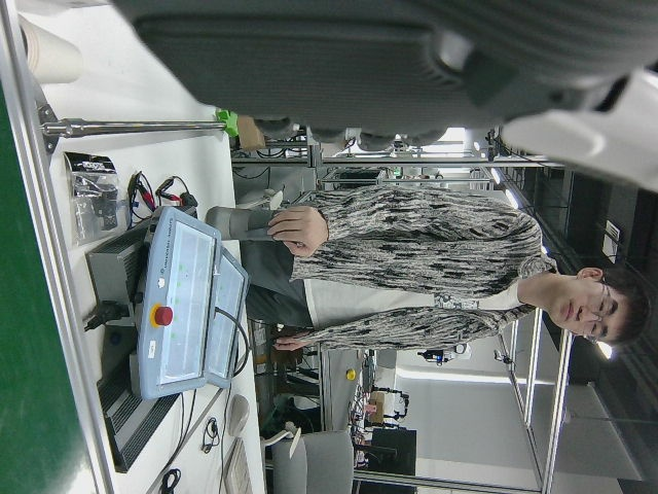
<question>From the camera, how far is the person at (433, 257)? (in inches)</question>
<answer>~45.5 in</answer>
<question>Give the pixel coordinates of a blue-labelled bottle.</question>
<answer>Not in frame</answer>
